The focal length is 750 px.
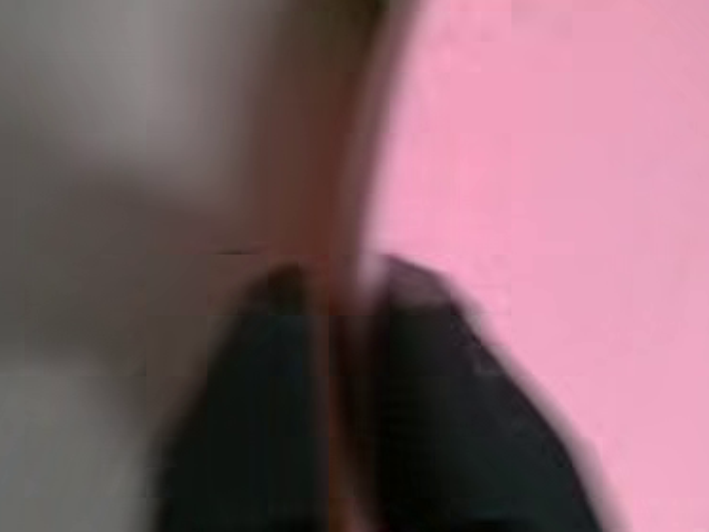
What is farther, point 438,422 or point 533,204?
point 533,204

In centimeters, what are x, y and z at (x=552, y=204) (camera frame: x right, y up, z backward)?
(3.4, 1.1, -13.4)

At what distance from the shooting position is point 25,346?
0.098 meters

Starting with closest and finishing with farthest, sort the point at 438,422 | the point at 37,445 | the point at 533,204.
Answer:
1. the point at 438,422
2. the point at 37,445
3. the point at 533,204

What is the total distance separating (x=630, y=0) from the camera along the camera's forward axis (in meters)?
0.140

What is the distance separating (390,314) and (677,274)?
0.333 ft

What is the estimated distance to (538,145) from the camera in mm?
130

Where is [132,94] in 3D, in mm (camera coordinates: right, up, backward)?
(-33, 26, -108)

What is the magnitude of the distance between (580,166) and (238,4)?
0.066 m

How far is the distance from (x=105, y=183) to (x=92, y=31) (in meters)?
0.023

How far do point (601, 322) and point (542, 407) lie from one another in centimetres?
7.7

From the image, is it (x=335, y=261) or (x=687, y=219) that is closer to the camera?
(x=335, y=261)

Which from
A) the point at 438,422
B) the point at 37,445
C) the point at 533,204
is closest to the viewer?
the point at 438,422

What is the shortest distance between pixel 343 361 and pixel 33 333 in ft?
0.145

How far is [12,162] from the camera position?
0.318ft

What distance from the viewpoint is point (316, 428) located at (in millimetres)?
68

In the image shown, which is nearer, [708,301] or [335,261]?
[335,261]

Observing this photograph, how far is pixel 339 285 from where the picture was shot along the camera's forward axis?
87 millimetres

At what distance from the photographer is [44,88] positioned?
3.92 inches

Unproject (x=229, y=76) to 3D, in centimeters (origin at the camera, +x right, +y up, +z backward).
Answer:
(-2.0, 3.1, -12.0)

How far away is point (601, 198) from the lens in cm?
14.2

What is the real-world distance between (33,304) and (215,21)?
0.178 ft

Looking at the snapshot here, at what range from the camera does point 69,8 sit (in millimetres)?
102
